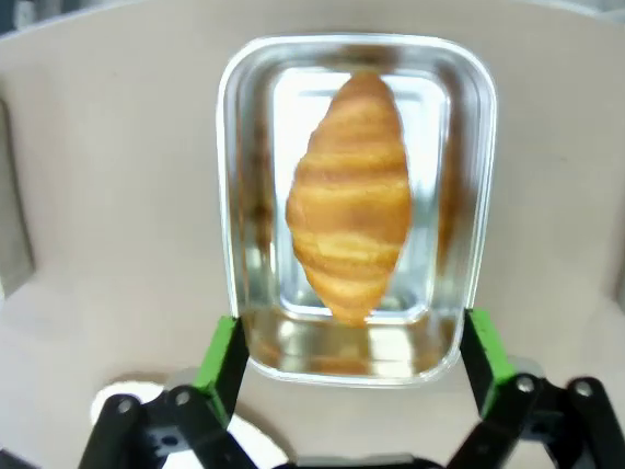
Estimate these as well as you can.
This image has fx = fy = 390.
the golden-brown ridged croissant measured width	6 cm.
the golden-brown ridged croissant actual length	13 cm.
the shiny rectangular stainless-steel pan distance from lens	18 cm.
